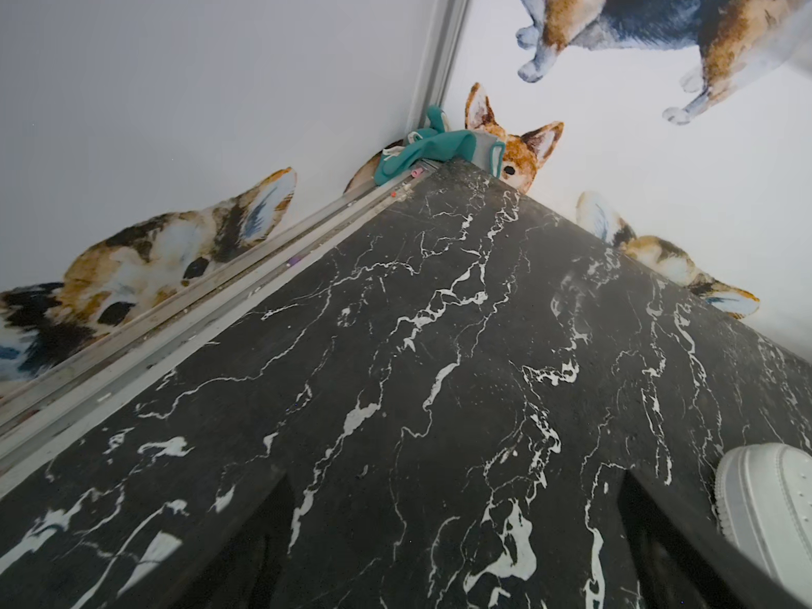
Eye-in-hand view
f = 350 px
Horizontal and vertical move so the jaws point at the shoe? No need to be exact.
9 in right / 6 in down

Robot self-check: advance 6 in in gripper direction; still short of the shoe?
no

